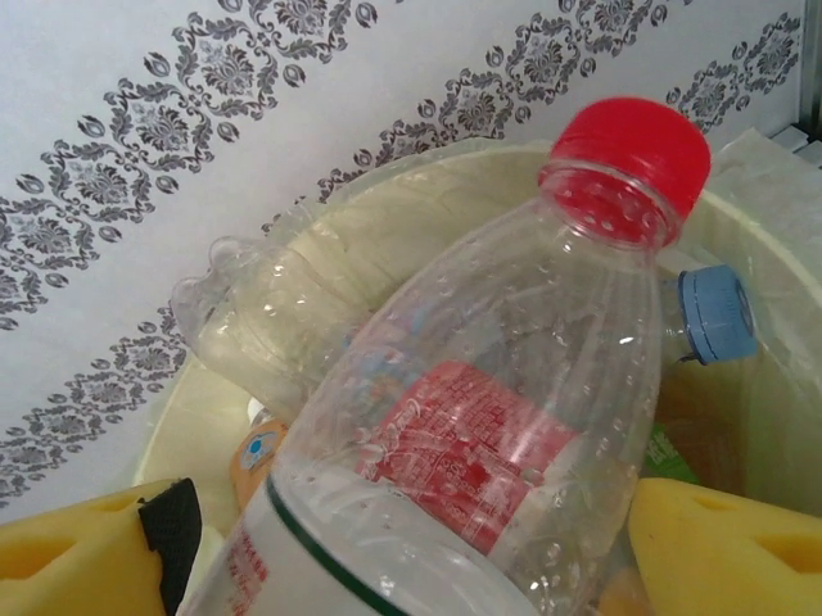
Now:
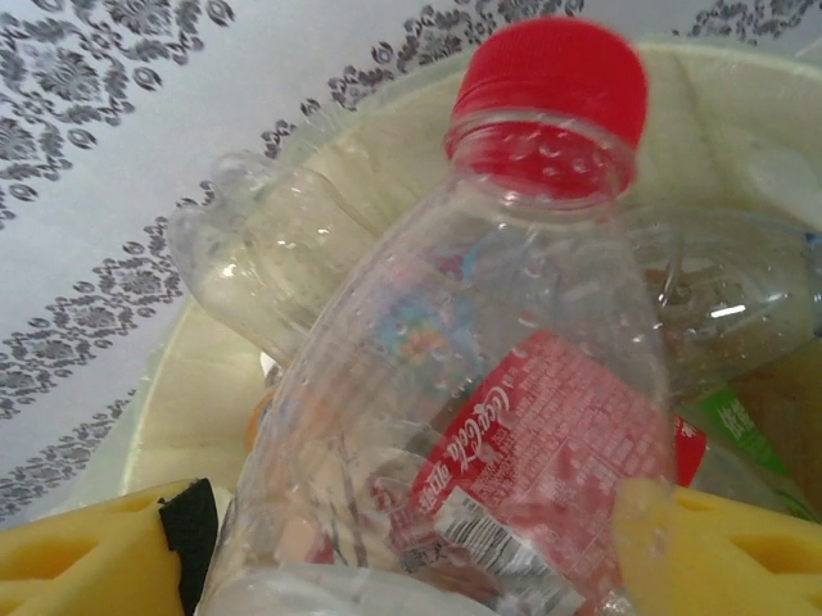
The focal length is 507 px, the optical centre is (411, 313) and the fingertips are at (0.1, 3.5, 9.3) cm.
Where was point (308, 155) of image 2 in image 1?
[290, 238]
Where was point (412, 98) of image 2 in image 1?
[372, 191]
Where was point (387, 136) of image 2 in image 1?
[353, 222]
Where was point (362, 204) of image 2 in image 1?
[335, 277]
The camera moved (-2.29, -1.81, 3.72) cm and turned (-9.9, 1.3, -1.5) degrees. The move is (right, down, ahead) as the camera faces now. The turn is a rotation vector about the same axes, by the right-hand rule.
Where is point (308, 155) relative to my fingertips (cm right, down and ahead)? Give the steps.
Same point in image 1: (290, 238)
Lens distortion: small
With the camera's turn undone = (290, 238) rotated by (9.9, -1.3, 1.5) degrees = (276, 141)
Shift in x = 276 - 308 = -32 px
Pixels from centre = 276 - 411 = -135 px
Depth = (focal length * move right - pixels from centre * move ahead) / shift = (507 * (-2.29) - (-135) * 3.72) / (-32) = (-1161.03 - (-502.2)) / (-32) = -658.83 / (-32) = 20.6 cm
Right of the camera = (x - centre x) * depth / focal length = (308 - 411) * 20.6 / 507 = -4.2 cm
Down from the camera = (y - centre y) * depth / focal length = (155 - 313) * 20.6 / 507 = -6.4 cm
Offset = (right, down, depth) - fingertips = (-4.2, -6.4, 20.6) - (0.1, 3.5, 9.3) = (-4.3, -9.9, 11.3) cm
If I closed now, would that point be between the fingertips? no
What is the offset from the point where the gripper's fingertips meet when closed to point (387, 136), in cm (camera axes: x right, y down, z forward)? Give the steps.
Same point in image 1: (353, 222)
Lens distortion: small
With the camera's turn undone = (353, 222) rotated by (9.9, -1.3, 1.5) degrees = (342, 126)
Shift in x = 342 - 387 = -45 px
Pixels from centre = 342 - 411 = -69 px
Depth = (focal length * move right - pixels from centre * move ahead) / shift = (507 * (-2.29) - (-69) * 3.72) / (-45) = (-1161.03 - (-256.68)) / (-45) = -904.35 / (-45) = 20.1 cm
Right of the camera = (x - centre x) * depth / focal length = (387 - 411) * 20.1 / 507 = -1.0 cm
Down from the camera = (y - centre y) * depth / focal length = (136 - 313) * 20.1 / 507 = -7.0 cm
Offset = (right, down, depth) - fingertips = (-1.0, -7.0, 20.1) - (0.1, 3.5, 9.3) = (-1.1, -10.5, 10.8) cm
If I closed now, would that point be between the fingertips? no
